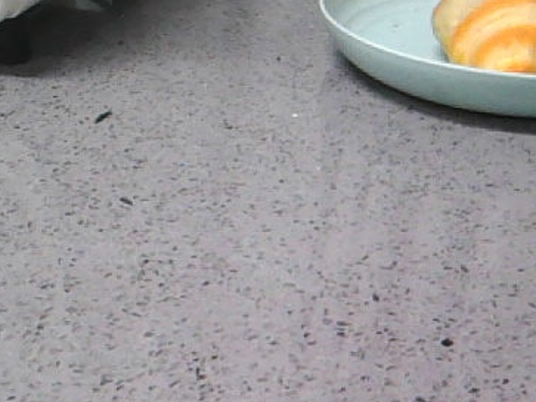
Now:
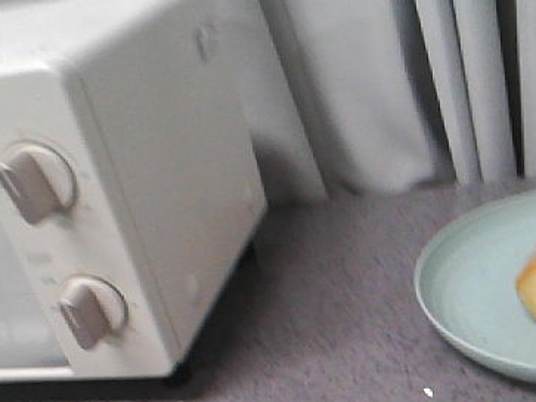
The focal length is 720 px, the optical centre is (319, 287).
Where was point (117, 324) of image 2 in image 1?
out of view
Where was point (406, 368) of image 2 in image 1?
[294, 84]
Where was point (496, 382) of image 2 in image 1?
[394, 103]
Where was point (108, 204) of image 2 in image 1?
out of view
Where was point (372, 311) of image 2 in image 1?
[265, 39]
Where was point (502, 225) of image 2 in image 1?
out of view
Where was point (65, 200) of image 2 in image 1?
out of view
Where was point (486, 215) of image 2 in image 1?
out of view
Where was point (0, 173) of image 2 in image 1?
out of view
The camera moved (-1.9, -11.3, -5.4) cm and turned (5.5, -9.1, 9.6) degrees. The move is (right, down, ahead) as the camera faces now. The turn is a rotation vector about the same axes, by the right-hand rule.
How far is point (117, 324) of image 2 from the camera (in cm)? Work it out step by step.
Match in image 1: out of view, so can't triangulate
Depth by eye ≈ 38.9 cm
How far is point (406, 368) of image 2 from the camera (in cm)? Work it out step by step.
Match in image 1: (294, 84)
Lens distortion: small
With the camera's turn undone = (294, 84) rotated by (-5.5, 9.1, -9.6) degrees = (380, 153)
Parallax in y = 153 - 368 = -215 px
Pixels from centre = 153 - 287 = -134 px
Depth = (focal length * move down - pixels from centre * move ahead) / parallax = (720 * (-11.3) - (-134) * (-5.4)) / (-215) = (-8136 - 723.6) / (-215) = -8859.6 / (-215) = 41.2 cm
